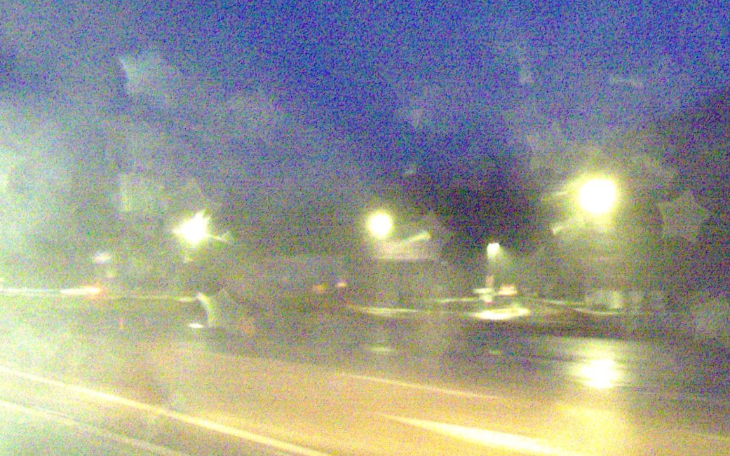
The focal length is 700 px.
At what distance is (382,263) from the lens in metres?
21.6

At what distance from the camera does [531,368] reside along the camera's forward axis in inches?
396

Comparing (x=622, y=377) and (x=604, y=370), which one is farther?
(x=604, y=370)

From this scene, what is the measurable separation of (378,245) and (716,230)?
28.5m

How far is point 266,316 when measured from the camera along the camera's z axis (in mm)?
25382

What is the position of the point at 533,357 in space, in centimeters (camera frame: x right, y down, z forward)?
(283, 211, 1137)

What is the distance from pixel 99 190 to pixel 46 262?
5729 millimetres

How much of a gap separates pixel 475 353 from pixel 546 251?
168ft

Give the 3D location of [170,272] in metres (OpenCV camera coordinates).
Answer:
(-13.41, 3.15, 51.93)

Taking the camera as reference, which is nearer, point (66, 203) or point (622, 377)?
point (622, 377)

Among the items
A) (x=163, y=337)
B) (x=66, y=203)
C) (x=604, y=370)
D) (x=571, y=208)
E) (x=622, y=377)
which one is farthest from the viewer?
(x=571, y=208)

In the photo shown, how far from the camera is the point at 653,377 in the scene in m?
8.85

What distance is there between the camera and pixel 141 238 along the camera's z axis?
51.3 metres

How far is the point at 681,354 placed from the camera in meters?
10.9

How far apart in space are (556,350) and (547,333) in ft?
10.3

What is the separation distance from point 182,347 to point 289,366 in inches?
198

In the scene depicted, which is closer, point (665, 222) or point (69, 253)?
point (665, 222)

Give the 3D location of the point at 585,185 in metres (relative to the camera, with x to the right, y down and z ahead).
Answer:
(19.15, -3.64, 59.11)

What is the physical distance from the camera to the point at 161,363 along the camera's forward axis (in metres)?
12.9

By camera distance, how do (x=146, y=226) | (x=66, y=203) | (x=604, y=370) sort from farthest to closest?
(x=146, y=226)
(x=66, y=203)
(x=604, y=370)

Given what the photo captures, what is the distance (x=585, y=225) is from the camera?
5946 centimetres

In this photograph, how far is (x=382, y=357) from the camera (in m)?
12.3

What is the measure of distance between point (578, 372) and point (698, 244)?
36.6 meters
